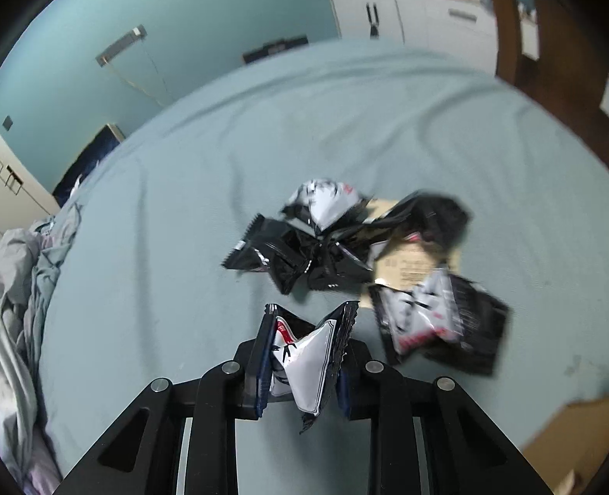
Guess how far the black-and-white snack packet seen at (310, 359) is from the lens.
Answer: The camera is 3.3 inches from the black-and-white snack packet seen at (310, 359).
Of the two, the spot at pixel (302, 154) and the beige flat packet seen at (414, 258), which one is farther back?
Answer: It's the spot at pixel (302, 154).
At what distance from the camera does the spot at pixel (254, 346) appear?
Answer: That's 3.4 inches.
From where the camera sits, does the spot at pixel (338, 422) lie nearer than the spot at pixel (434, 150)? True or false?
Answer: True.
